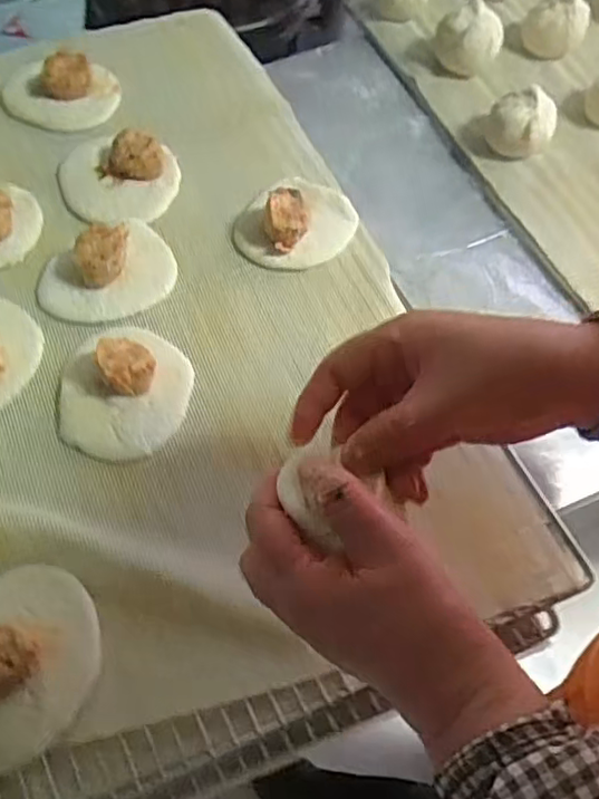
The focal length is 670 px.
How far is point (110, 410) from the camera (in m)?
0.424
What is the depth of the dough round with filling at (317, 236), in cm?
50.0
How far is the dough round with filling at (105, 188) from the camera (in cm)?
51.9
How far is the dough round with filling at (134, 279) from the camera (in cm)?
47.9
